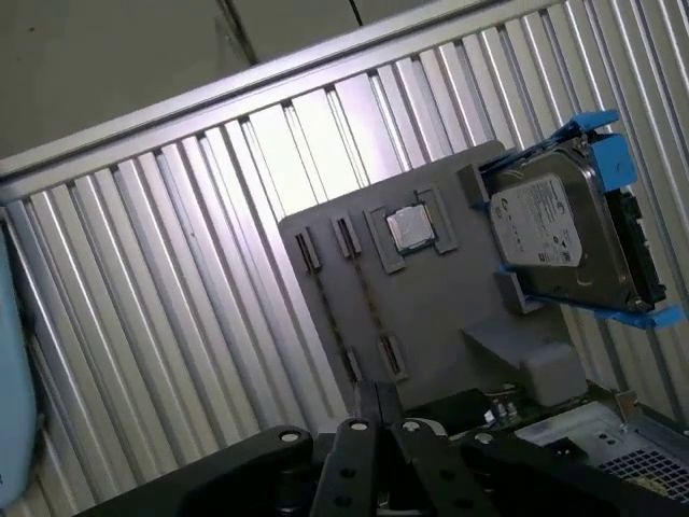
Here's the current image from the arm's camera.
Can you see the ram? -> Yes
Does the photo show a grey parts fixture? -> Yes
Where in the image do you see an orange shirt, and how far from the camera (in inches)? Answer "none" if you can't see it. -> none
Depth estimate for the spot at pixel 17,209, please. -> The spot at pixel 17,209 sits 14.1 inches from the camera.
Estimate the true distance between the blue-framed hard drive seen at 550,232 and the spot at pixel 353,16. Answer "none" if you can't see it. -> A straight line from the blue-framed hard drive seen at 550,232 to the spot at pixel 353,16 would be 10.2 inches long.
